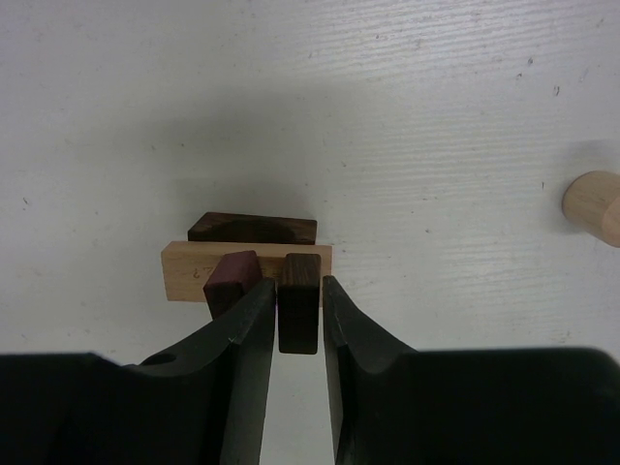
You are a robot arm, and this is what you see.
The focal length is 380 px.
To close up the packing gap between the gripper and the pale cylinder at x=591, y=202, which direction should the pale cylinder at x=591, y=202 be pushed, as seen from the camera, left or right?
left

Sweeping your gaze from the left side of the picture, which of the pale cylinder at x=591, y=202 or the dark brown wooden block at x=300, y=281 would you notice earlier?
the dark brown wooden block

